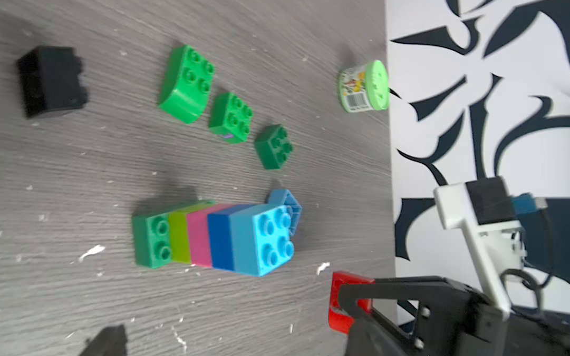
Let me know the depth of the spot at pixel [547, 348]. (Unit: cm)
26.4 cm
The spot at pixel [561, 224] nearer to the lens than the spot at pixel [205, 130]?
no
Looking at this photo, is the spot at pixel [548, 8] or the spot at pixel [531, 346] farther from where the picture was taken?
the spot at pixel [548, 8]
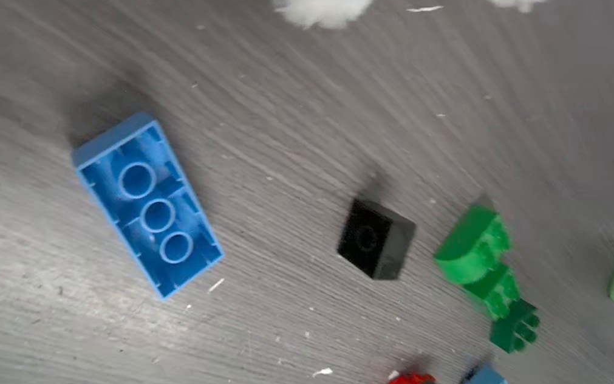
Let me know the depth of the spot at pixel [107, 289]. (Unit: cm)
16.9 cm
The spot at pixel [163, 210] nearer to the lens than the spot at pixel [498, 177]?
yes
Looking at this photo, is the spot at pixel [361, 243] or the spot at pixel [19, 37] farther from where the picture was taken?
the spot at pixel [361, 243]
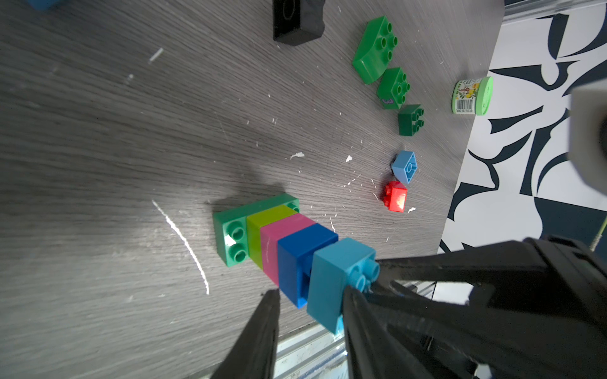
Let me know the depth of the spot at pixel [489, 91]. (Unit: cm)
42.1 cm
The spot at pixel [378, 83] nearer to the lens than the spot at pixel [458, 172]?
yes
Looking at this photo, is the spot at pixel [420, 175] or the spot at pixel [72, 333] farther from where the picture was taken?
the spot at pixel [420, 175]
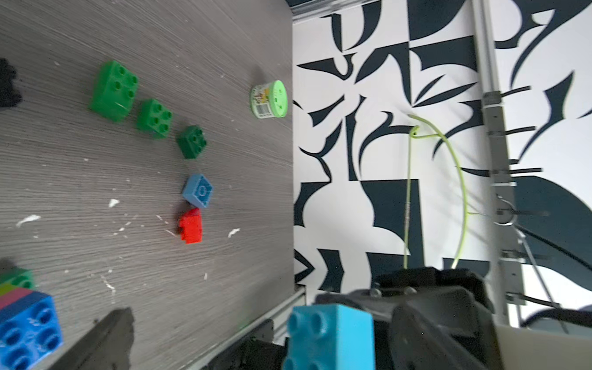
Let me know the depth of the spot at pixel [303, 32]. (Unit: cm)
86.7 cm
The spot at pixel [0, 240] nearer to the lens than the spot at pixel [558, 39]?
yes
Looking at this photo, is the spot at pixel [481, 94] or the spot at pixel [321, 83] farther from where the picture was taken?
the spot at pixel [321, 83]
